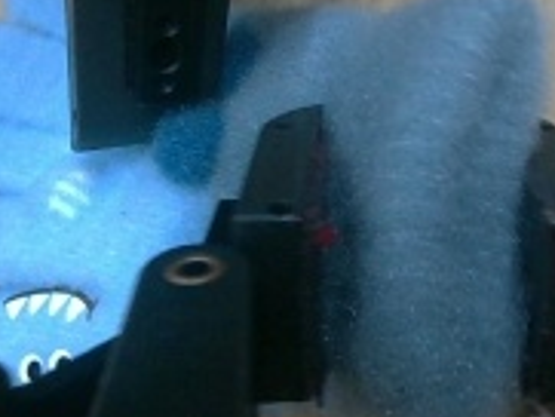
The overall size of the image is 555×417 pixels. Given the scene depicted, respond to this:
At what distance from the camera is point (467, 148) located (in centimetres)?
8.3

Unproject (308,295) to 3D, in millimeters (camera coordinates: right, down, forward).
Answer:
(4, 10, 77)

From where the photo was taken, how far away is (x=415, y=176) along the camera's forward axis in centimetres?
8.2

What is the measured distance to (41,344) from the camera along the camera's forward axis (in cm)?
11.2

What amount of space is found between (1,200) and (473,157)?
0.081 m

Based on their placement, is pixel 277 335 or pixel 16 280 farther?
pixel 16 280

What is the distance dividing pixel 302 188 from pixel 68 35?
38 millimetres

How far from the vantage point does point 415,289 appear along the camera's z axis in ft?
0.255

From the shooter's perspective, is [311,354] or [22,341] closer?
[311,354]

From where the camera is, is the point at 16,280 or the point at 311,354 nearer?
the point at 311,354

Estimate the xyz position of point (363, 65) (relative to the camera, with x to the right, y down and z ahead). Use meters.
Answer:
(0.013, -0.021, 0.098)

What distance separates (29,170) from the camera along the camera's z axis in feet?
0.388

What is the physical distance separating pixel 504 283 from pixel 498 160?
0.016 metres

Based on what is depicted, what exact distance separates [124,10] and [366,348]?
0.174 ft

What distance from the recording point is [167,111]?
0.103m

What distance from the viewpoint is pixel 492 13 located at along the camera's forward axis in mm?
91

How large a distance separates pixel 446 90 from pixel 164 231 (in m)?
0.048

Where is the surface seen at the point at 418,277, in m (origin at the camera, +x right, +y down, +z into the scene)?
(0.017, 0.008, 0.078)

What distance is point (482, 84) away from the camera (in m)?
0.087

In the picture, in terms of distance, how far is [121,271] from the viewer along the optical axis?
107mm

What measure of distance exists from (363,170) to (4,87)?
0.071m
